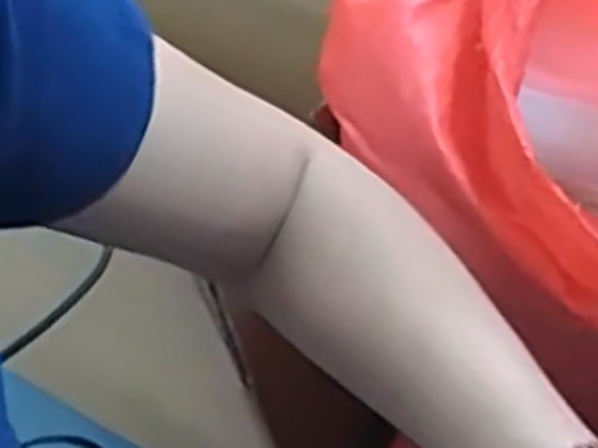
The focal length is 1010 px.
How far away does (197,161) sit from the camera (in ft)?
1.35

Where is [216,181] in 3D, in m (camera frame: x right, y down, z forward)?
(-0.031, -0.017, 0.413)

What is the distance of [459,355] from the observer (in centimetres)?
36.4

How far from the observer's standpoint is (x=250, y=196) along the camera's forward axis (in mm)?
412

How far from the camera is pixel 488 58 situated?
1.757ft

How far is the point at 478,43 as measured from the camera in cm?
54.4

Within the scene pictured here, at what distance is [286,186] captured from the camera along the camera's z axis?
40.7 cm

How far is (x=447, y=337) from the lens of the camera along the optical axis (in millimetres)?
369

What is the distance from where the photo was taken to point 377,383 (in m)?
0.40

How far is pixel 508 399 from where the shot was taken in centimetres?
34.9

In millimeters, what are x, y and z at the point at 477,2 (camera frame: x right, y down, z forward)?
(105, -130, 581)
